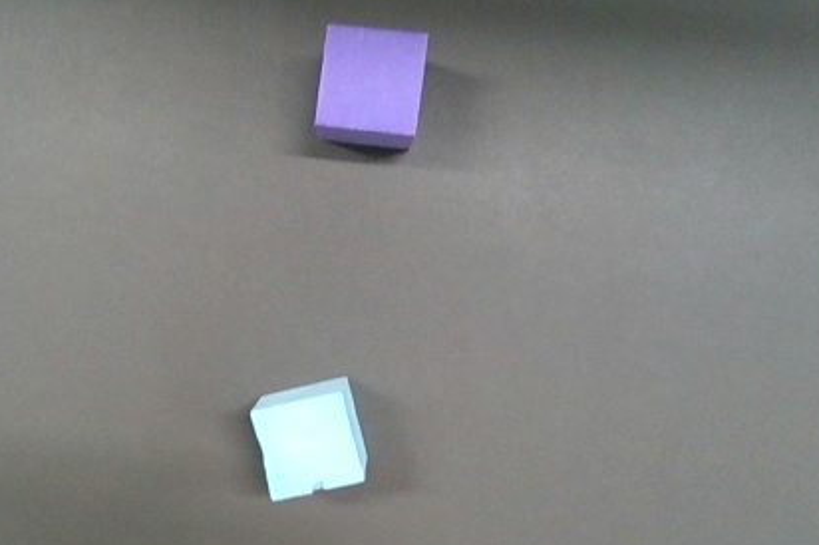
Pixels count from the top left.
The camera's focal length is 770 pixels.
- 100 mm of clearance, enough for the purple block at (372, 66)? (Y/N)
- Y
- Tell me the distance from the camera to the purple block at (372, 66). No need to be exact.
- The depth is 459 mm.
